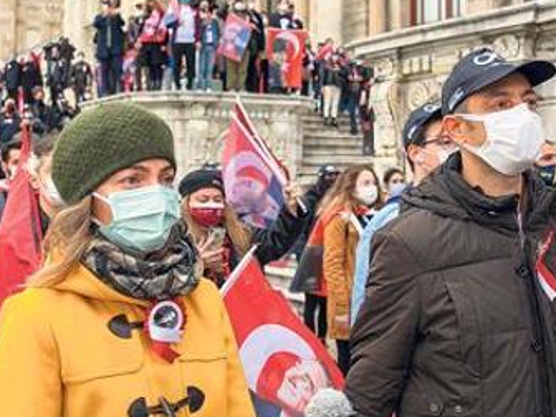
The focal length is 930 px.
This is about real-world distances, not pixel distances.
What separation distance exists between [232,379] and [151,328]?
33 centimetres

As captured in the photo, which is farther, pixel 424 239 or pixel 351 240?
pixel 351 240

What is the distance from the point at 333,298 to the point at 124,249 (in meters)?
4.57

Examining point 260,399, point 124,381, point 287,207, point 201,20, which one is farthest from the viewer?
point 201,20

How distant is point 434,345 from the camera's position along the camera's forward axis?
2.44 meters

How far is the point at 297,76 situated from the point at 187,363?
53.7 feet

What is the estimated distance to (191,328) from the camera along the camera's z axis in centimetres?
236

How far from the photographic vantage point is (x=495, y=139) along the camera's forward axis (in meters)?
2.55

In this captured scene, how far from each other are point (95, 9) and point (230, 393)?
129 feet

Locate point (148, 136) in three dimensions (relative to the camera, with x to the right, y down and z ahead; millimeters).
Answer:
(-334, -185, 2366)

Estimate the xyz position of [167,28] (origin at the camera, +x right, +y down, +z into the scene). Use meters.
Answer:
(-2.05, -3.33, 17.09)

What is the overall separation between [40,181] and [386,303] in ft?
10.8

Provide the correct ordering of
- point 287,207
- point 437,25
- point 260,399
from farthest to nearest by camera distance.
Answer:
point 437,25
point 287,207
point 260,399

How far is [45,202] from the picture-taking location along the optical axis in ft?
17.5

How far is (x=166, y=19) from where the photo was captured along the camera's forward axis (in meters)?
17.0

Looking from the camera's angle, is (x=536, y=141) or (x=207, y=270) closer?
(x=536, y=141)

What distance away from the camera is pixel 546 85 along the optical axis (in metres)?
8.55

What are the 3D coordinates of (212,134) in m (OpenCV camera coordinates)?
(-1.16, -1.31, 16.40)

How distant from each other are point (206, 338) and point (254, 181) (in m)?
3.71

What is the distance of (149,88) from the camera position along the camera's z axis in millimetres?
18102

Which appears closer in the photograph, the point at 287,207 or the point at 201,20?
the point at 287,207

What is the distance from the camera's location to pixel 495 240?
248 cm

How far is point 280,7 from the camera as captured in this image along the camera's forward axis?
19.1 meters
